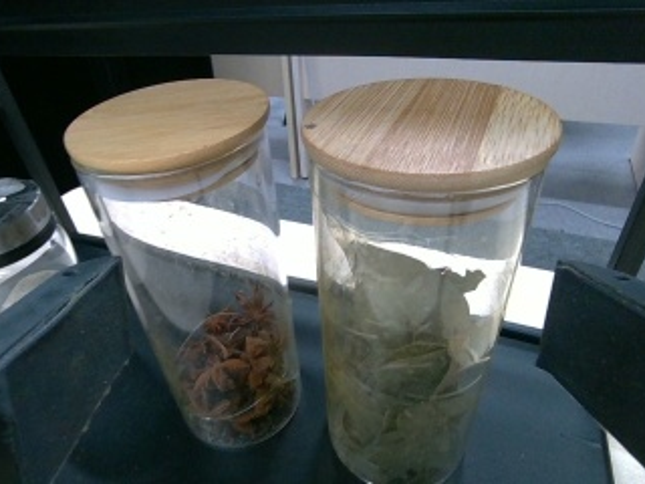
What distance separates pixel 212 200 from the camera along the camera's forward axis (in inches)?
5.35

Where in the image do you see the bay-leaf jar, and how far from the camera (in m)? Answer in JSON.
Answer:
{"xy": [430, 293], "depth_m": 0.124}

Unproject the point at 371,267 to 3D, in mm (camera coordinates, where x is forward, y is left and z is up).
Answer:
(123, -13, -7)

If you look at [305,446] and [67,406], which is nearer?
[67,406]

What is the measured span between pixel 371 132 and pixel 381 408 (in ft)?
0.328

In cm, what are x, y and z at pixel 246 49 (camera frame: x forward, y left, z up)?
(21.1, 3.7, 9.4)

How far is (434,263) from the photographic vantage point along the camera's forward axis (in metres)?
0.118

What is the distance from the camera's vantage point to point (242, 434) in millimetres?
206

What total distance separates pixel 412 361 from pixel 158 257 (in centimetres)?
8.9

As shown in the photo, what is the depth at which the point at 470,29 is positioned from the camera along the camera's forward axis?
0.571 ft

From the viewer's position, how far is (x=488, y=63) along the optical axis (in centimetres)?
129.0

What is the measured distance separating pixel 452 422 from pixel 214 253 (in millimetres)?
110

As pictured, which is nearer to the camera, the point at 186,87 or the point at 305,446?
the point at 186,87

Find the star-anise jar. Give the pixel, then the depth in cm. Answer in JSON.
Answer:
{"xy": [200, 265], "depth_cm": 14.6}

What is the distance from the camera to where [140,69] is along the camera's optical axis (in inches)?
42.63

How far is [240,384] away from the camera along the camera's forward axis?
0.187 meters

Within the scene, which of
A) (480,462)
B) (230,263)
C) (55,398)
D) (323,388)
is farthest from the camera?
(323,388)

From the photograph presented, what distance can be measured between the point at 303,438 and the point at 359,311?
4.44 inches

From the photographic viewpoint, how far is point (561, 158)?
73.16 inches
